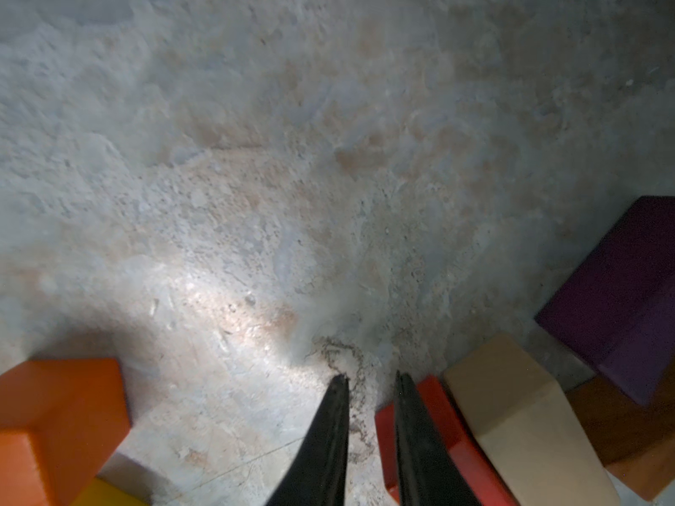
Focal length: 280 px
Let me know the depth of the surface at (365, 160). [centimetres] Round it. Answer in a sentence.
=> Measured from the camera, the surface at (365, 160) is 9 cm away.
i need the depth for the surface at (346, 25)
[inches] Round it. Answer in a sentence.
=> Relative to the camera, the surface at (346, 25) sits at a depth of 3 in.
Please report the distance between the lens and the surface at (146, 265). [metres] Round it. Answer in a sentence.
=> The camera sees the surface at (146, 265) at a depth of 0.10 m.
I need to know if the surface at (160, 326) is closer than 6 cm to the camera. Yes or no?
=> No
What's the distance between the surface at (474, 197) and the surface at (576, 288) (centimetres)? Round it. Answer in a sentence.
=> The segment joining the surface at (474, 197) and the surface at (576, 288) has a length of 5 cm.
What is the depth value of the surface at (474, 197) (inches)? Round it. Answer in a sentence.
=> Along the camera's viewing axis, the surface at (474, 197) is 4 in out.
